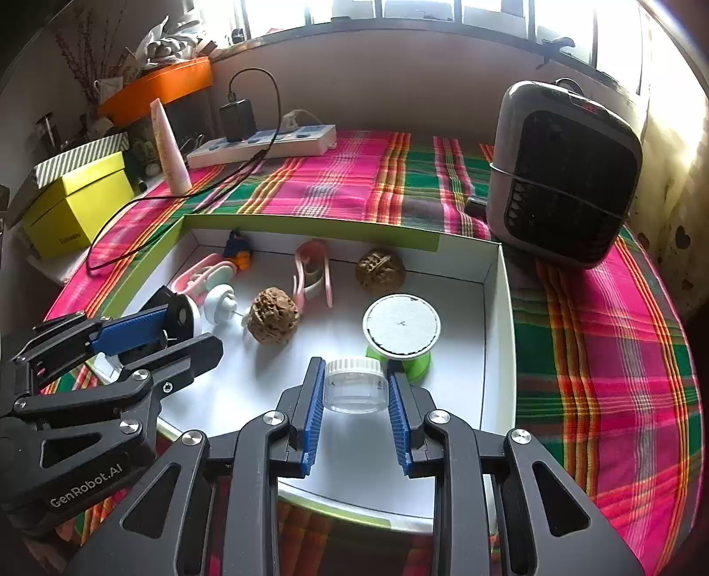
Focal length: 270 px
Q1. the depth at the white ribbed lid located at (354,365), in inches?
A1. 4.1 inches from the camera.

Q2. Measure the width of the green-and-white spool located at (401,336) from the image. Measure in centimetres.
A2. I'd estimate 3.3 centimetres.

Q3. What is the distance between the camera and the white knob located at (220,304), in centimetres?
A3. Estimated at 14.4 centimetres.

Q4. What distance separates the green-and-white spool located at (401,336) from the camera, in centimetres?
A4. Roughly 11.2 centimetres.

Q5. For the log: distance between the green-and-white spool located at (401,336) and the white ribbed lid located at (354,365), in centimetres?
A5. It comes to 2.3 centimetres.

